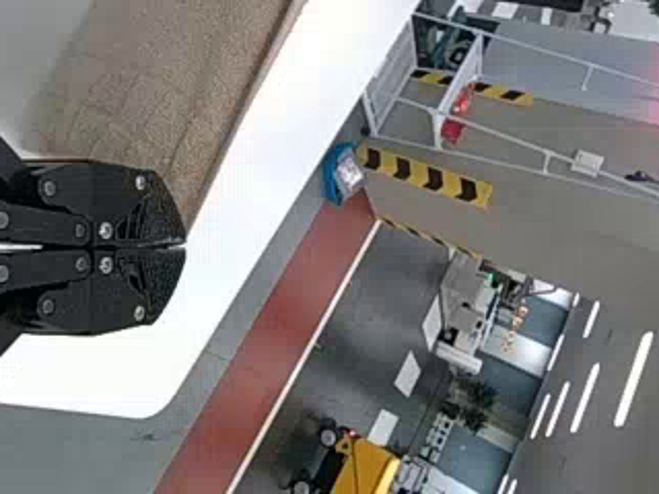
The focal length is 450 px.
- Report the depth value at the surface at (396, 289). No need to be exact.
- 4.7 m
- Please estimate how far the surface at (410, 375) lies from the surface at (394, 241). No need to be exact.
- 4.2 m
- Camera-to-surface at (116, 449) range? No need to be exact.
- 1.8 m
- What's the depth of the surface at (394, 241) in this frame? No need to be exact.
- 4.0 m
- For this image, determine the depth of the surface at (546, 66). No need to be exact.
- 2.5 m
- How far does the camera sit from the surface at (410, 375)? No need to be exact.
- 7.5 m
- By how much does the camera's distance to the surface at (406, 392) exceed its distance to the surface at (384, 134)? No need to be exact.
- 5.1 m
